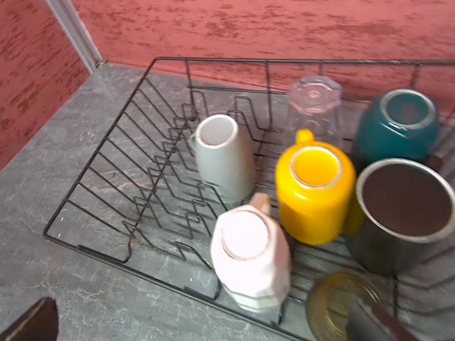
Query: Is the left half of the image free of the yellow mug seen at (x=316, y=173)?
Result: Yes.
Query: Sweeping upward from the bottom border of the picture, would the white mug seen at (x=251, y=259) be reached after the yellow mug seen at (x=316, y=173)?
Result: No.
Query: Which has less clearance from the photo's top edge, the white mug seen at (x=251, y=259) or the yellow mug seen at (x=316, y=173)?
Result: The yellow mug.
